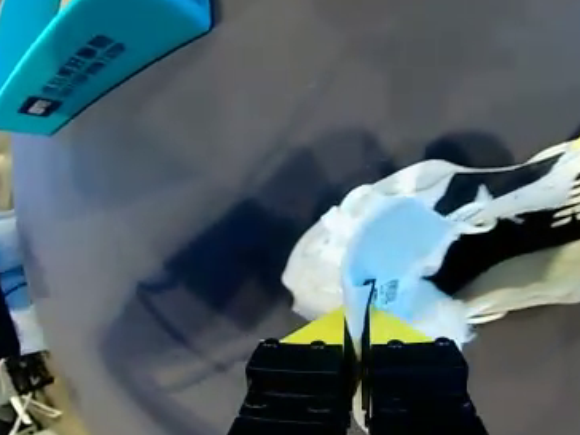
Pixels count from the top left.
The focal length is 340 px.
> Which is farther out, the spot at (313, 223) or the spot at (74, 235)?
[a] the spot at (313, 223) [b] the spot at (74, 235)
[b] the spot at (74, 235)
> Depth of the spot at (209, 246) from the viewer?
[a] 32.2 cm [b] 59.6 cm
[a] 32.2 cm
> What is the range offset of the spot at (260, 266) behind the spot at (391, 109)?
[a] 11.5 cm [b] 5.9 cm [c] 1.5 cm [d] 3.0 cm
[b] 5.9 cm
